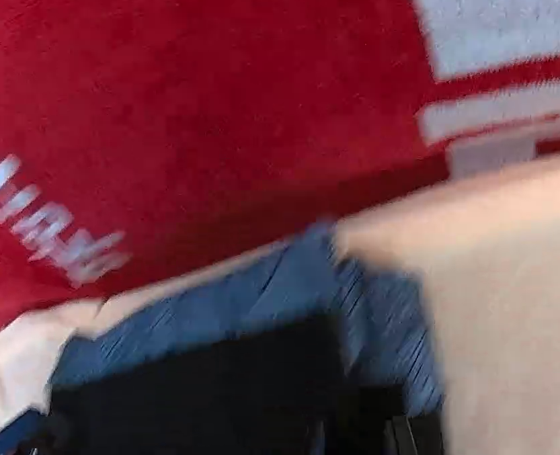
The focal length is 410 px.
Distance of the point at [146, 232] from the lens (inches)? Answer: about 8.9 inches
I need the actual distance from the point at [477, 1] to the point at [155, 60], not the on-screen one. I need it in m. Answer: about 0.100 meters
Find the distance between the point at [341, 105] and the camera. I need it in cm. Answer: about 13.6 centimeters
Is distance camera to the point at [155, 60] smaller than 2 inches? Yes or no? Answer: no
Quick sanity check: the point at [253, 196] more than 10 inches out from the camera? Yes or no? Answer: no
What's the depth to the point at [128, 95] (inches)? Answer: about 5.7 inches
